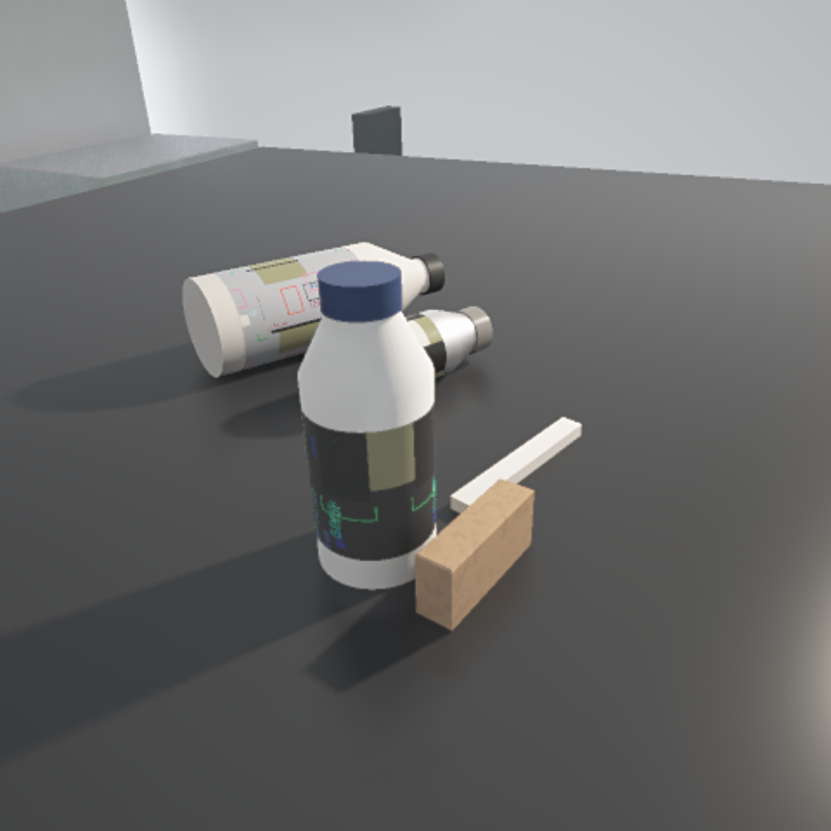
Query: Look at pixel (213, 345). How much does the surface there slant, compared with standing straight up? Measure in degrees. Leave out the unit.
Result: 1
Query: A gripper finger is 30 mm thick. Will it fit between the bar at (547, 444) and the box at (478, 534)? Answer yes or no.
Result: no
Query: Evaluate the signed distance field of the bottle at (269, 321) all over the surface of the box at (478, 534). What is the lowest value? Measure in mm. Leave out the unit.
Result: 207
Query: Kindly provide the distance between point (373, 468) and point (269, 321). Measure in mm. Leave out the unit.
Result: 215
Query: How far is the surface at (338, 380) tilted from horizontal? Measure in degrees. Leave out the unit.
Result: 63
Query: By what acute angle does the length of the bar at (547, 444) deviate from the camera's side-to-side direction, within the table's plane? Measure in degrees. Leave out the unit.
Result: 48
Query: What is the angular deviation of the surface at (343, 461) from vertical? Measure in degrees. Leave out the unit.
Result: 0
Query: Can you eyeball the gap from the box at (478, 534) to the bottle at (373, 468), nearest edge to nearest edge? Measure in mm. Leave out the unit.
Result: 12
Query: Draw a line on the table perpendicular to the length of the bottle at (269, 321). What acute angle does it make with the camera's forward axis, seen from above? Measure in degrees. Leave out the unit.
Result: 35
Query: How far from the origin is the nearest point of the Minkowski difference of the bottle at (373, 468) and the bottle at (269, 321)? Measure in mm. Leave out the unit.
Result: 158
